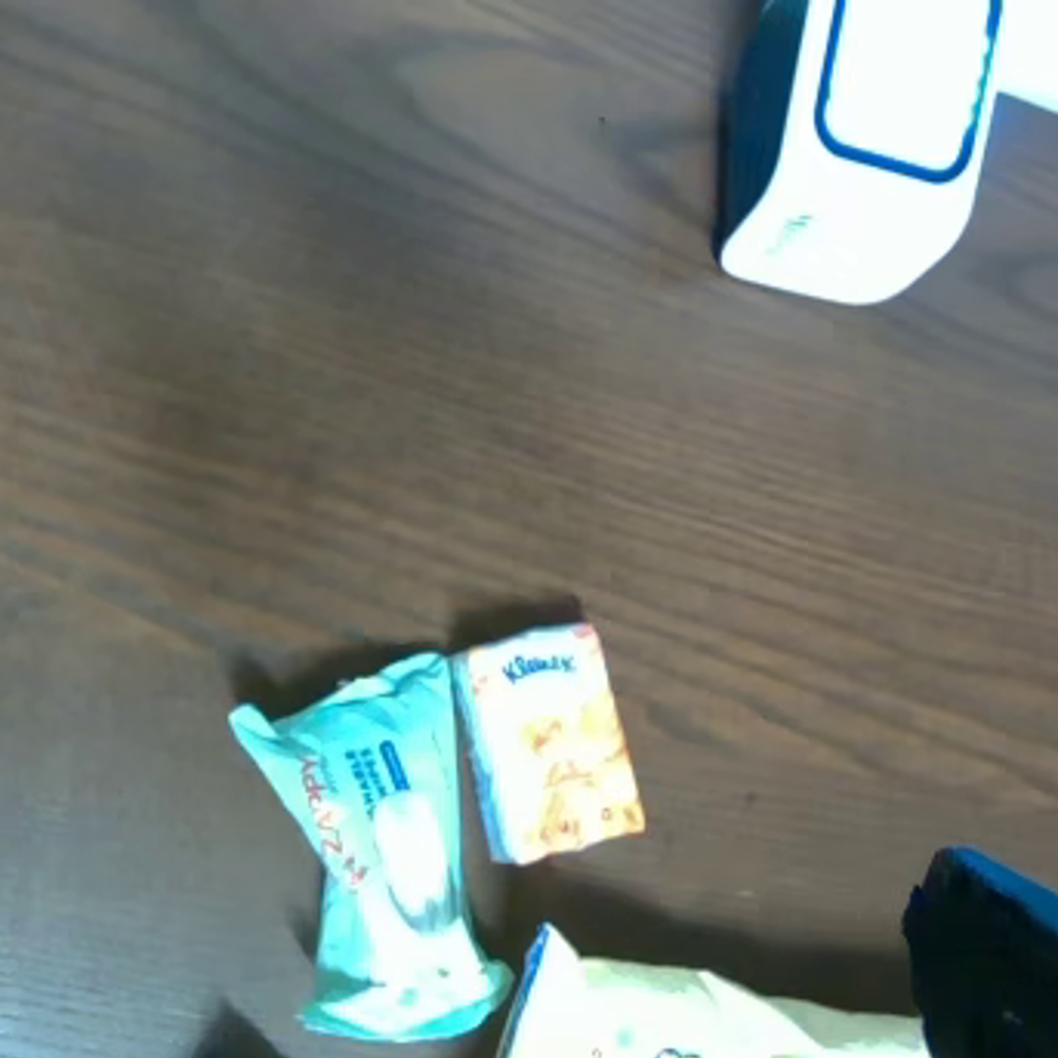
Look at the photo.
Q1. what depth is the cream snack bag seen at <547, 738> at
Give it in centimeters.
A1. That's 33.6 cm.

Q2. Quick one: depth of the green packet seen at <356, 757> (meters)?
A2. I'd estimate 0.316 m.

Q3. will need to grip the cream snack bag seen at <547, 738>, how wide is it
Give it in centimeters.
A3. The cream snack bag seen at <547, 738>: about 5.4 cm.

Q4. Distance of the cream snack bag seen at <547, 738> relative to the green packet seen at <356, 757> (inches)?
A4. roughly 2.6 in

